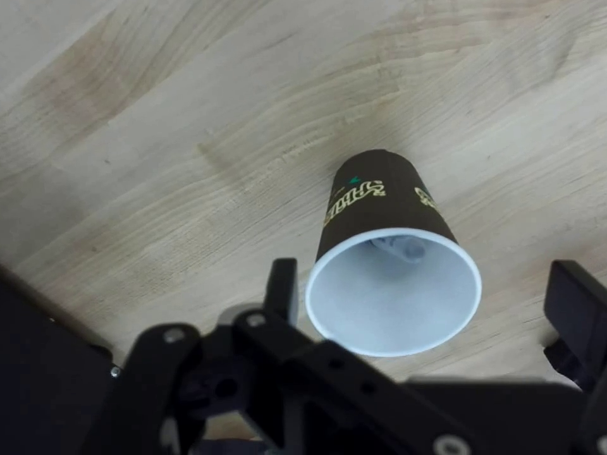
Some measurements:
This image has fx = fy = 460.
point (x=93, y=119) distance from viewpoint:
30 centimeters
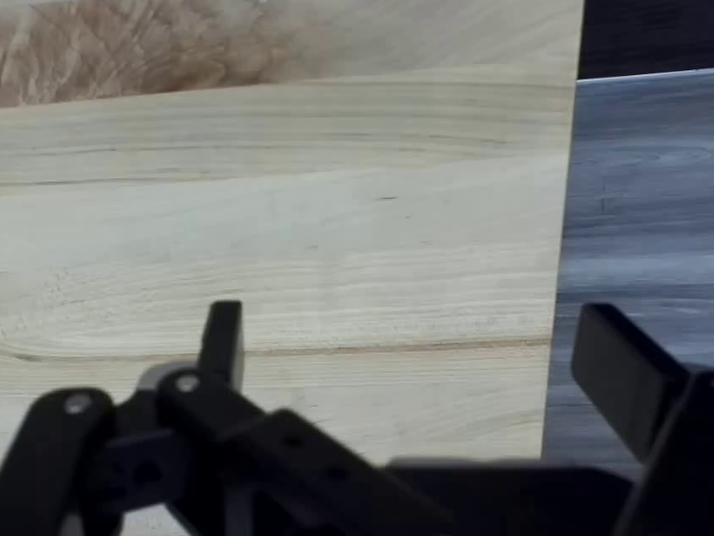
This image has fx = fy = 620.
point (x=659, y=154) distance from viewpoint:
121 centimeters
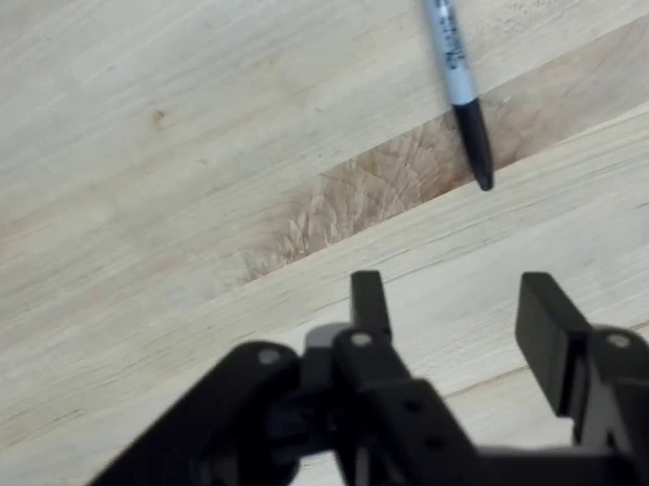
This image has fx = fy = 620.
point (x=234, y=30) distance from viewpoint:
29 centimeters
